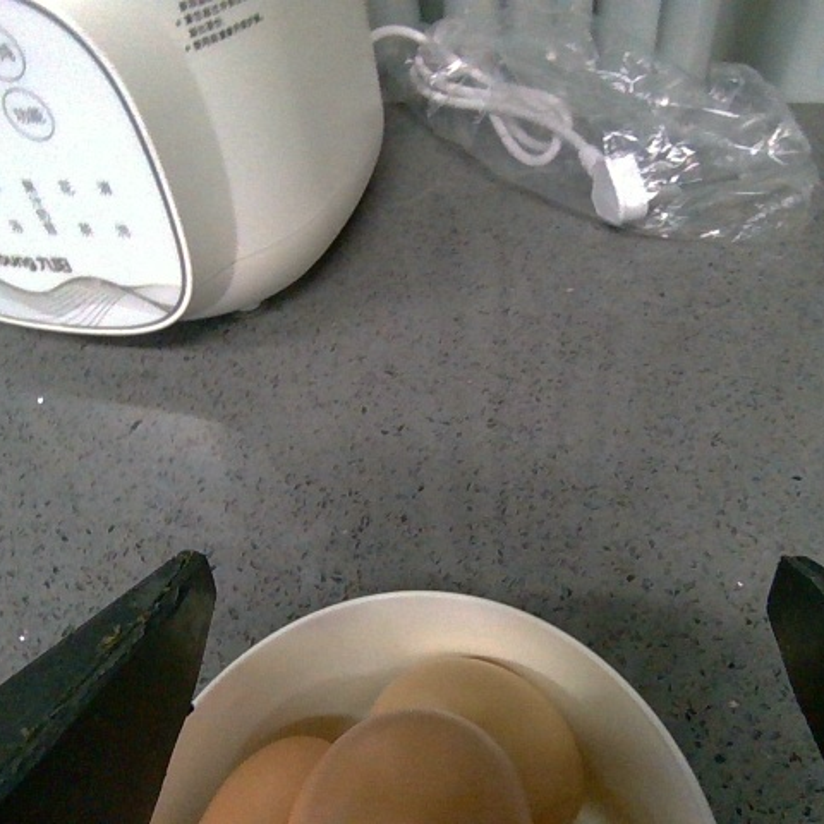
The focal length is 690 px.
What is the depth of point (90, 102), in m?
0.212
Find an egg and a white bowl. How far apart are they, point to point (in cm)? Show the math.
Egg: pixel (479, 690), depth: about 15.0 cm
White bowl: pixel (315, 673), depth: about 16.3 cm
Gap across the image: about 3.8 cm
Depth gap = 16.3 - 15.0 = 1.3 cm
Distance = sqrt(gap across the image^2 + depth gap^2) = sqrt(3.8^2 + 1.3^2) = 4.0 cm
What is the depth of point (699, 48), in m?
0.422
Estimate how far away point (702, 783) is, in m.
0.173
